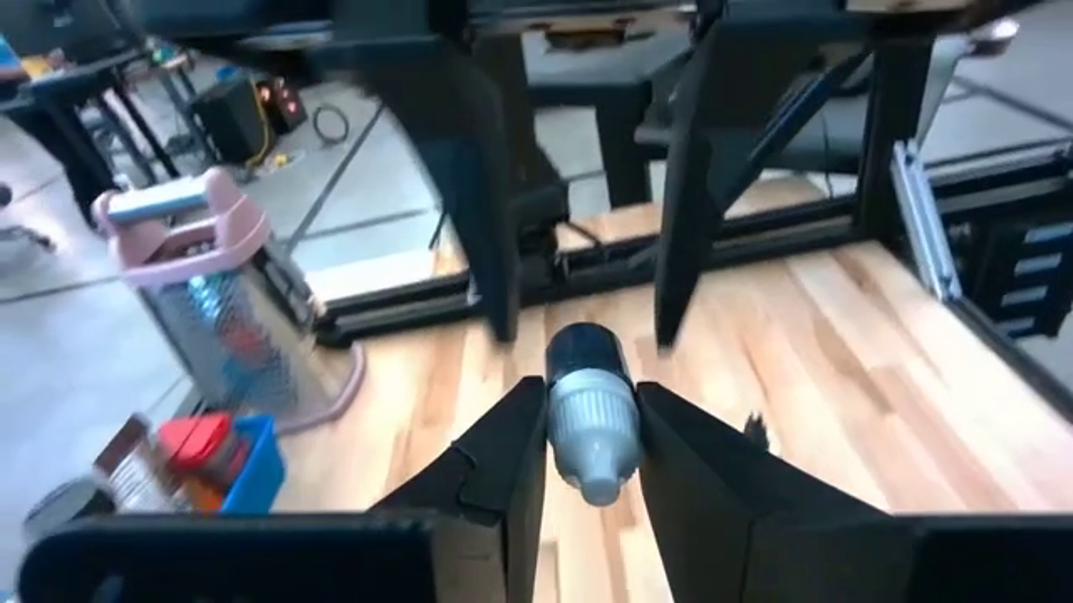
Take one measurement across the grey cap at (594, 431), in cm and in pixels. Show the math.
True size ≈ 2.3 cm
Opposite edges: (594, 369), (594, 503)
Size in the image = 503 - 369 = 134 px
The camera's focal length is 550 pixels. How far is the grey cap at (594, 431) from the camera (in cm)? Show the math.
Distance from the camera = focal length · true size / size in the image = 550 · 2.3 / 134 = 9.4 cm
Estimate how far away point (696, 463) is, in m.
0.073
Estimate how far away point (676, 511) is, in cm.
8.1
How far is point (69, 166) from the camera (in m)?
3.150
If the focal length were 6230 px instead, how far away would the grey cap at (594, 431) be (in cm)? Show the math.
Distance from the camera = focal length · true size / size in the image = 6230 · 2.3 / 134 = 106.9 cm
